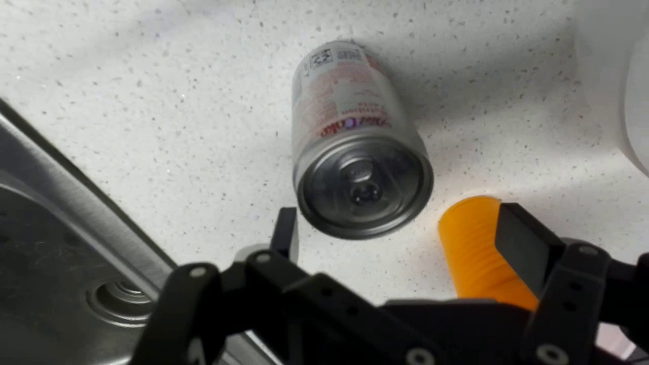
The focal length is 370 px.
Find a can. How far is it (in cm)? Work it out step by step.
Pixel: (350, 101)
Edge pixels: (292, 157), (411, 122)
Apparent size = √((411 - 292)² + (157 - 122)²) = 124 px
Real size ≈ 5.0 cm
Distance from the camera = focal length × real size / apparent size = 370 × 5.0 / 124 = 14.9 cm
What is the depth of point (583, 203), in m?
0.307
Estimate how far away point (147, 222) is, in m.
0.282
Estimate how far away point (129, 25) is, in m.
0.199
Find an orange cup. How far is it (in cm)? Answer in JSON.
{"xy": [471, 248], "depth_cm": 25.7}
